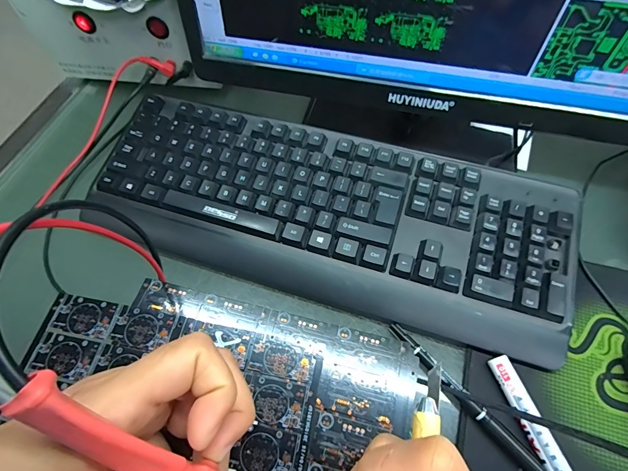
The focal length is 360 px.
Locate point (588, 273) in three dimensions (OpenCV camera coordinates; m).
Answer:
(0.246, 0.035, 0.326)

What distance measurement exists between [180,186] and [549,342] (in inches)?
13.31

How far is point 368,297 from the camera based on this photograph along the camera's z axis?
30.0 centimetres

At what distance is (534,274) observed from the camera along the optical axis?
28.9 centimetres

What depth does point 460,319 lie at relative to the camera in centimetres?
29.0

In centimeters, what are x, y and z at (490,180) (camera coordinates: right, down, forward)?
(15.7, -4.8, 32.6)

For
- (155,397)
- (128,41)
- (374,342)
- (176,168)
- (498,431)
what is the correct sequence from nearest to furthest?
(155,397)
(374,342)
(498,431)
(176,168)
(128,41)

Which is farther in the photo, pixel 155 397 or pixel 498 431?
pixel 498 431

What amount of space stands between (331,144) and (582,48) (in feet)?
0.65

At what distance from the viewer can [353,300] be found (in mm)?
302

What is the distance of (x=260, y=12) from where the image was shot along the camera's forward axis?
62.3 centimetres

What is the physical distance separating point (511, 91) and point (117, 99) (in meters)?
0.40

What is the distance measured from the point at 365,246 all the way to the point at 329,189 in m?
0.06

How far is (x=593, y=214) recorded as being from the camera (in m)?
0.39

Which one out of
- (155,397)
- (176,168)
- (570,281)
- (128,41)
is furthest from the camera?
(128,41)

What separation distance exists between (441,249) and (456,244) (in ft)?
0.05

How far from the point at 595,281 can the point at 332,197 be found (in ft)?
0.80

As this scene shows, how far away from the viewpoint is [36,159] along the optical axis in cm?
40.0

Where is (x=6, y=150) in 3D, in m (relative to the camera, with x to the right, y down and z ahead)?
(-0.343, -0.094, 0.394)

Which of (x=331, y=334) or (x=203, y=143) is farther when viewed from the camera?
(x=203, y=143)

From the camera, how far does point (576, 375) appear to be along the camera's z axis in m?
0.28

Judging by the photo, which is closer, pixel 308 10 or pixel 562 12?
pixel 562 12

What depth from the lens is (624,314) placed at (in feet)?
1.00
